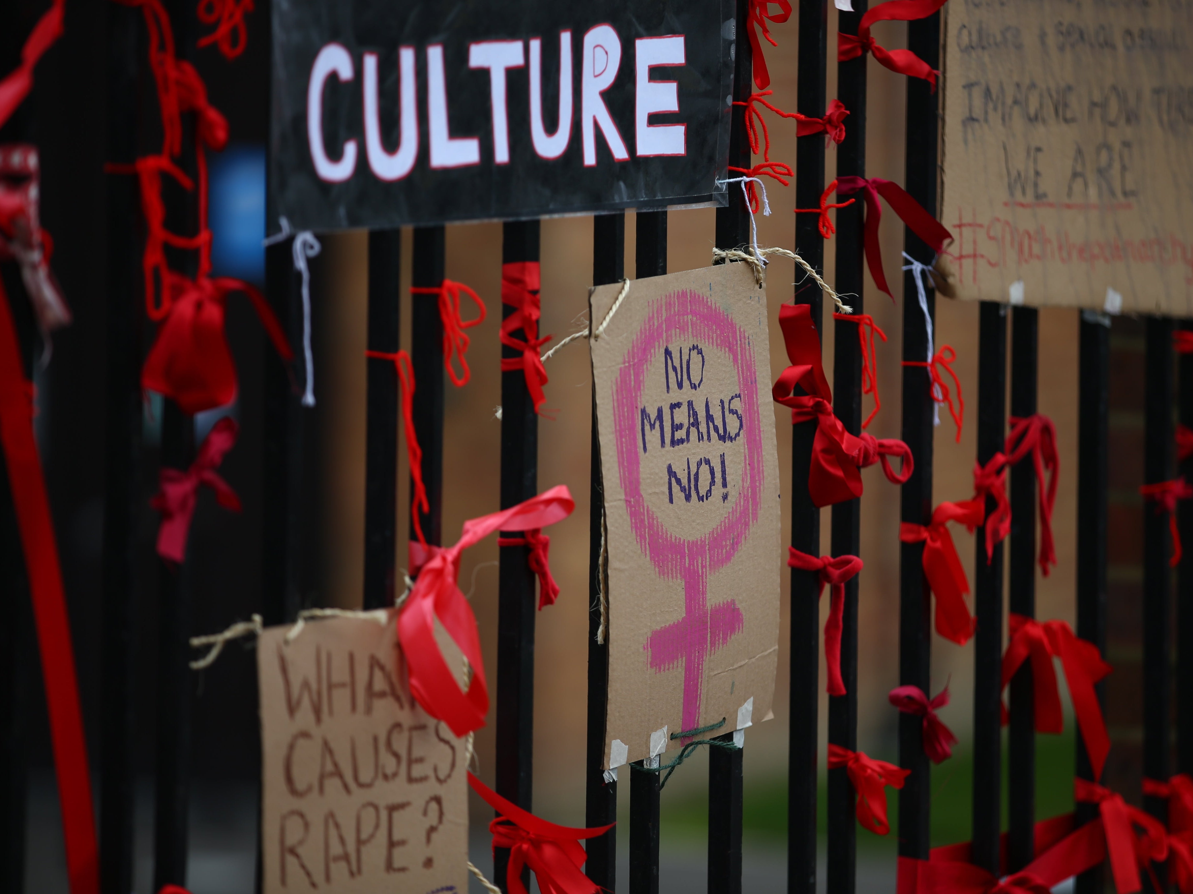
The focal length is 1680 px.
Depth to the red ribbon bow near column 459, row 616, please. Measure in feet. Round it.
5 feet
How far is the black fence bar near column 517, row 565 from me, looking through this camera, in feet? Round it.
5 feet
From where this photo was taken, how far away is the handwritten cardboard placard near column 686, row 507, in feet? Round it.
5 feet
Which is more close to camera, the surface at column 747, row 290 or the surface at column 435, row 51?
the surface at column 435, row 51
Report the depth value at the surface at column 524, row 393. Measure in feet. Round it.
5 feet
What's the as-the-crow-flies distance from the black fence bar near column 517, row 565 to the surface at column 172, row 485, in feet? Round it.
1 foot
